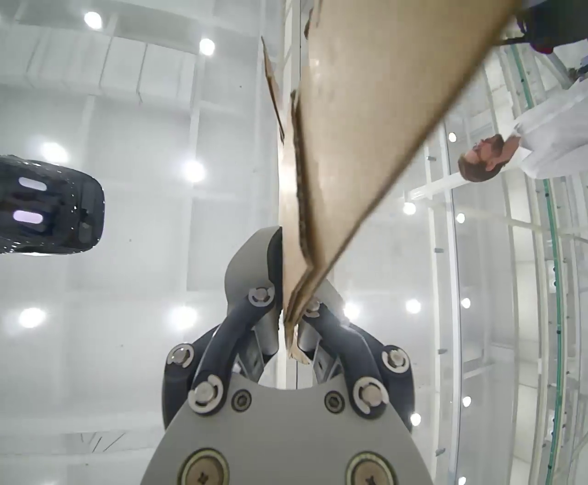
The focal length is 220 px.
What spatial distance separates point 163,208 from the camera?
3.590m

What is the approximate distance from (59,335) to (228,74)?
5.212 m

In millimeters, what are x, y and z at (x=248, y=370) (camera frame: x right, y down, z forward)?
(-14, 46, 82)

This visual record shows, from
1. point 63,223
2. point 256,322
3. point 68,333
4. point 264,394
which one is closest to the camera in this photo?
point 264,394

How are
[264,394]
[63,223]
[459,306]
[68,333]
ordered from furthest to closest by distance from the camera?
1. [459,306]
2. [68,333]
3. [63,223]
4. [264,394]

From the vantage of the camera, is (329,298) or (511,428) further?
(511,428)

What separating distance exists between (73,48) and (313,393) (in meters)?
6.123

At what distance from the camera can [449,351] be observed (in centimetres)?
320.4

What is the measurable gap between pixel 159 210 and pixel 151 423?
10.043 feet

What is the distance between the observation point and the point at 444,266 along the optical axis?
11.273 feet

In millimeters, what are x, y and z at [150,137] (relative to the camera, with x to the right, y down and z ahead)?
(-2382, -1947, 3744)

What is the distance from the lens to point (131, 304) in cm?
310.8

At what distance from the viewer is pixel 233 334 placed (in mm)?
78

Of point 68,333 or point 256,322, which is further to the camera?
point 68,333

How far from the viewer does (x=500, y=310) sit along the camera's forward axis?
3.292m

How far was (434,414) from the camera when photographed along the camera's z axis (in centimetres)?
308.6

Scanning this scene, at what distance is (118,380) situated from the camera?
276.2 cm

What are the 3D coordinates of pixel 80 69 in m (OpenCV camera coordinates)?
(-3.591, -3.112, 3.419)

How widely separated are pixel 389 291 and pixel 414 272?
55.2 cm

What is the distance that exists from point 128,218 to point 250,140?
2544 mm

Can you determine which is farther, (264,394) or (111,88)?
(111,88)

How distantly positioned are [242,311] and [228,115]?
4948mm

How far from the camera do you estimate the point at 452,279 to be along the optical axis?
3.323 m
